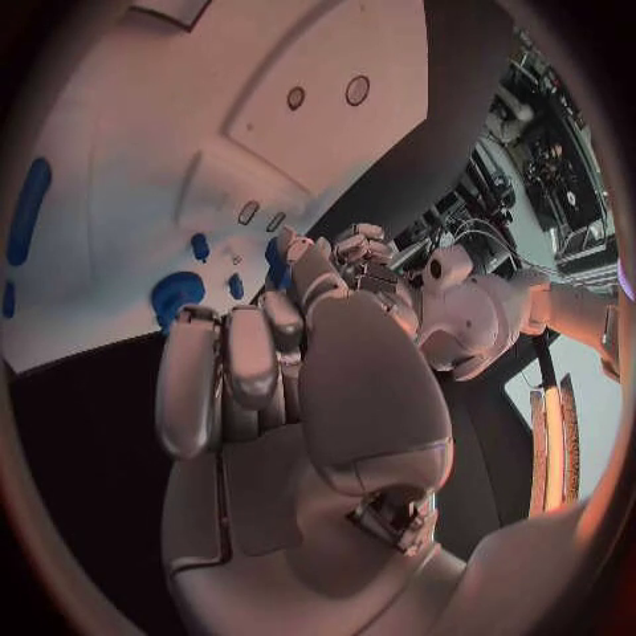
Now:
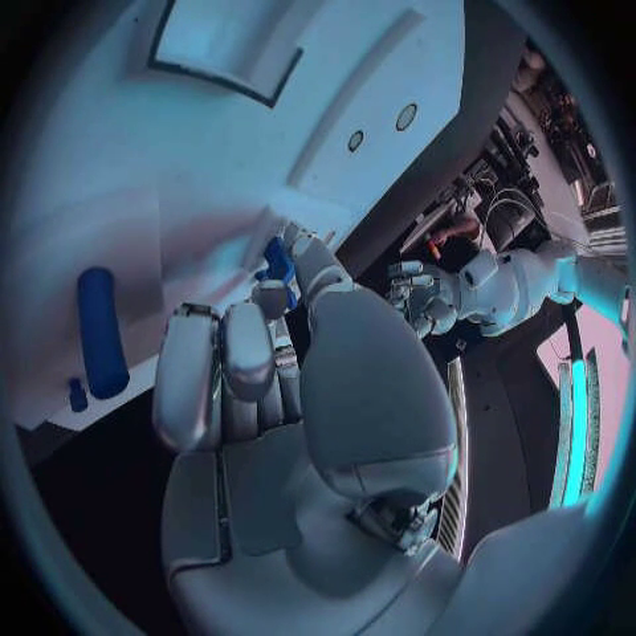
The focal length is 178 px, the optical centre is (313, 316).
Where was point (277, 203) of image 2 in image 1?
[212, 154]
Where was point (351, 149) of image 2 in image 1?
[292, 106]
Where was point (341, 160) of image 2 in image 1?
[280, 117]
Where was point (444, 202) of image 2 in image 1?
[419, 240]
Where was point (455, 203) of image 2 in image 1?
[429, 242]
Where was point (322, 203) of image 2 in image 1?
[263, 167]
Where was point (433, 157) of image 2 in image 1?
[401, 163]
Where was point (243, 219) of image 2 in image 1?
[173, 159]
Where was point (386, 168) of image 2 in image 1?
[341, 151]
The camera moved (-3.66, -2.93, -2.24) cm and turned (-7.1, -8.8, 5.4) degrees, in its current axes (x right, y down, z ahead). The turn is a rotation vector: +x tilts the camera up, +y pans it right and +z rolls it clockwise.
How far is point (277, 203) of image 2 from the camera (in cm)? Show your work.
Same point in image 1: (212, 154)
Lens distortion: too large to triangulate
Depth by eye ≈ 10.3 cm
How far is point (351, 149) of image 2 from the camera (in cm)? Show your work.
Same point in image 1: (292, 106)
Lens distortion: too large to triangulate
Depth by eye ≈ 9.2 cm
